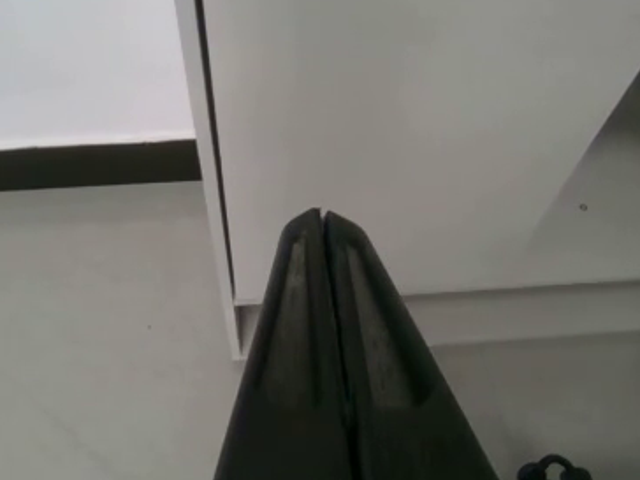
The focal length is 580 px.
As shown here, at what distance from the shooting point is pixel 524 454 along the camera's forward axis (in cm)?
66.4

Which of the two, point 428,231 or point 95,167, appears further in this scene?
point 95,167

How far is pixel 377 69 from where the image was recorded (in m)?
0.350

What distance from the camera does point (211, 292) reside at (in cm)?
71.8

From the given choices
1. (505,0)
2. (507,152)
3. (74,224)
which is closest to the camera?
(505,0)

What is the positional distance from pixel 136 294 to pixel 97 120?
0.224 meters

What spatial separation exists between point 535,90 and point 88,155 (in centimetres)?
56.8

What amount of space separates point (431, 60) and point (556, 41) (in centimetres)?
7.4

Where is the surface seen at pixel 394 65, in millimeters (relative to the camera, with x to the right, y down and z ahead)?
(43, -104, 350)

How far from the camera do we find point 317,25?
32.0cm

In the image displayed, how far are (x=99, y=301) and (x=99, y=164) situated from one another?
0.187 m

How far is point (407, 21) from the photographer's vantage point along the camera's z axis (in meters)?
0.327

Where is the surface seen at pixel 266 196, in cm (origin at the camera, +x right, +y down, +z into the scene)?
(-4.2, -3.3, 42.8)

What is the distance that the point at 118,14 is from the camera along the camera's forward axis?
0.600 metres

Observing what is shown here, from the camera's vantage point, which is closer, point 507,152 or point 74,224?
point 507,152

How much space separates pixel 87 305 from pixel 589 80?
1.933ft

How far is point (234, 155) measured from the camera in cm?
39.0

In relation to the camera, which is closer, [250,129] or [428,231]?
[250,129]

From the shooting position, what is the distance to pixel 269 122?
1.214 feet

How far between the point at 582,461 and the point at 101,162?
693 millimetres

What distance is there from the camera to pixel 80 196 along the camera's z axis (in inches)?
30.45

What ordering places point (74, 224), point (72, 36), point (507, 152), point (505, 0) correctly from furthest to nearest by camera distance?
point (74, 224) > point (72, 36) > point (507, 152) > point (505, 0)

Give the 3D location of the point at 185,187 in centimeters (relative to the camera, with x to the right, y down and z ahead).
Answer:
(-19.3, -7.4, 79.8)
